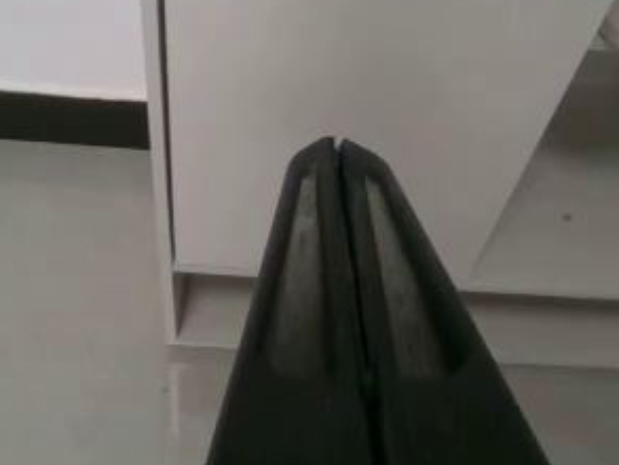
Between the spot at (9,157) and the spot at (271,104), the greater distance from the camera belongs to the spot at (9,157).
Judging by eye, the spot at (117,315) is 28.9 inches from the camera.
Seen from the camera, the spot at (115,398) lies at a depth of 27.0 inches.
A string stretched from the spot at (11,91) to the spot at (9,157) would measure 3.3 inches.
The z-distance from the camera to the spot at (246,113) is 18.1 inches.
